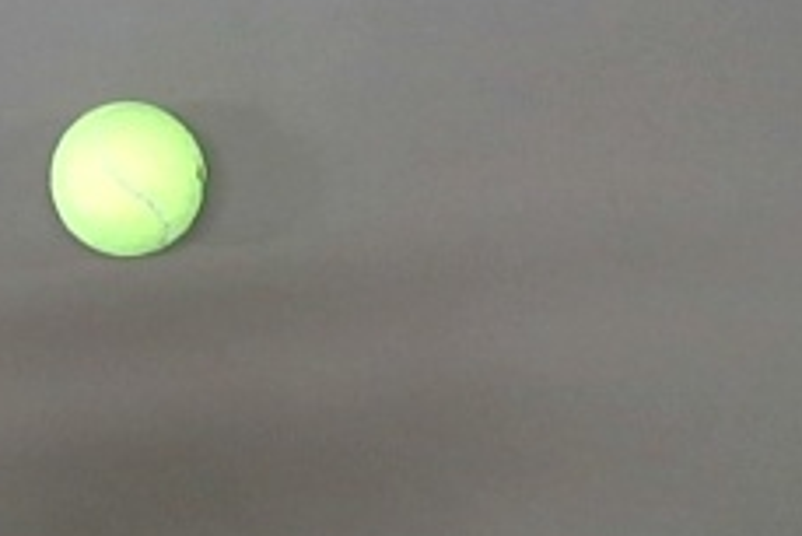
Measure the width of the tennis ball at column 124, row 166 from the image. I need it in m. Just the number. 0.064
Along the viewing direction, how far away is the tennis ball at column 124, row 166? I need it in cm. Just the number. 55.5
